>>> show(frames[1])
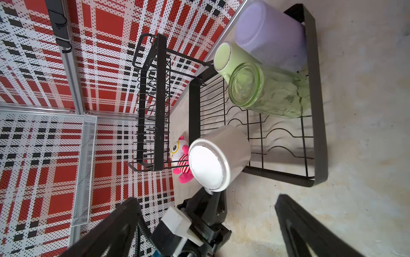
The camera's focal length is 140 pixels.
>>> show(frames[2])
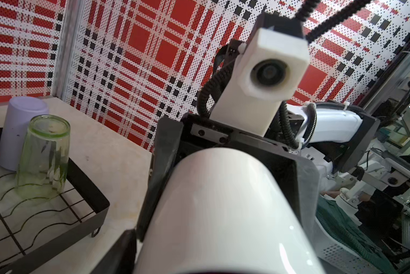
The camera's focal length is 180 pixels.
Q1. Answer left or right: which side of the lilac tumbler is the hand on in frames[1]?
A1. left

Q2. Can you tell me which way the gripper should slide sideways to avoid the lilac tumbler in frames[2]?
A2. right

